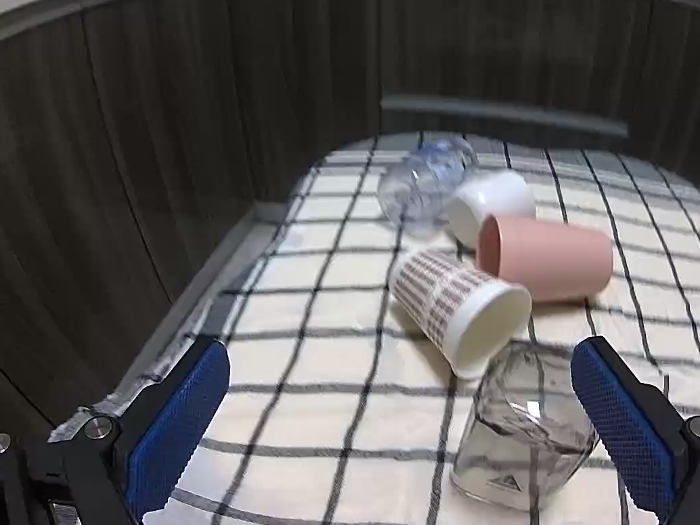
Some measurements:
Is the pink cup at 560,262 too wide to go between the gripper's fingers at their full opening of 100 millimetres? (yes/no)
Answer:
No
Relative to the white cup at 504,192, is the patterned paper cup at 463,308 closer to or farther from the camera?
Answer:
Closer
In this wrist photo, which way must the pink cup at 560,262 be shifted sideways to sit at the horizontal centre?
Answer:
Left
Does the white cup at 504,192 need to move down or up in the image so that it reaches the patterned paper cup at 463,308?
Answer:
Down
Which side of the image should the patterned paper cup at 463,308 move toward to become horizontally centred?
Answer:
Left
